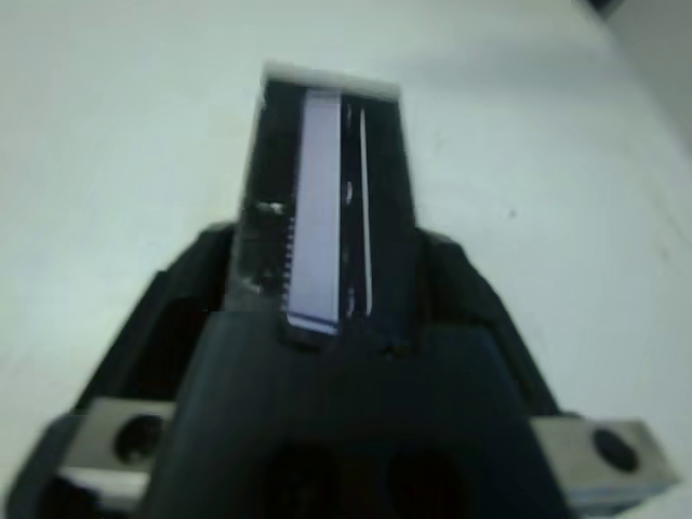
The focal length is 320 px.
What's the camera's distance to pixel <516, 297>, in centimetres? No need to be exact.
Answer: 12 centimetres
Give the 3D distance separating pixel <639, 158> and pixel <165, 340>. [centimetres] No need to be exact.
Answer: 25 centimetres
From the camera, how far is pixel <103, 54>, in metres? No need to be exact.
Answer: 0.15 metres
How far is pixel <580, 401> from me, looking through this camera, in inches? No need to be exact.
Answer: 4 inches
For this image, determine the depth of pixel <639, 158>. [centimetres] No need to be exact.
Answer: 18 centimetres
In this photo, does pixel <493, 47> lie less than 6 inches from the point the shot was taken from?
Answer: No
